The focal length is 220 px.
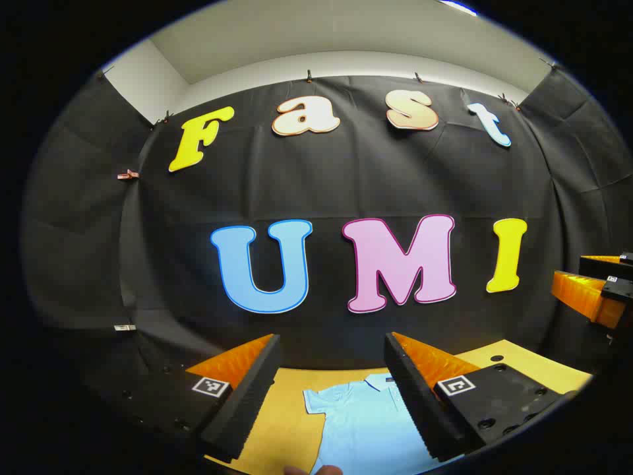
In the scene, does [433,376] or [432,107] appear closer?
[433,376]

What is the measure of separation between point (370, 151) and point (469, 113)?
0.574 meters

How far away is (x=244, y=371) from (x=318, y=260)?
0.515m

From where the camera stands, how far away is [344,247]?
0.597 metres

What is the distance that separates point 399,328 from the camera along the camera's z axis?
574 millimetres

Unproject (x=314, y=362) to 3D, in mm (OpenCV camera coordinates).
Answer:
(-15, 500, 625)

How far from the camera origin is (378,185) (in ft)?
1.970

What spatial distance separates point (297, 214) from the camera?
61.0cm

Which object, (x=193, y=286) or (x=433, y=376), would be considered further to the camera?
(x=193, y=286)

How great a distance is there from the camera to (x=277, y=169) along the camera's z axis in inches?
24.59

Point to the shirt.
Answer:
(366, 422)

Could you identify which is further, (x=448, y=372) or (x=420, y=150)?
(x=420, y=150)

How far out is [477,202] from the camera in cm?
52.6

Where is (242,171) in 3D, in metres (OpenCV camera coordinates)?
(-0.246, -0.246, 0.632)

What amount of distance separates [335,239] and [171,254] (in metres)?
0.584

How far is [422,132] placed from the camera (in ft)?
1.942

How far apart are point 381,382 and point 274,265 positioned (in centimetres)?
57.1

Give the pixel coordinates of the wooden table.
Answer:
(281, 422)

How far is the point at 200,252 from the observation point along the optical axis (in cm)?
62.2
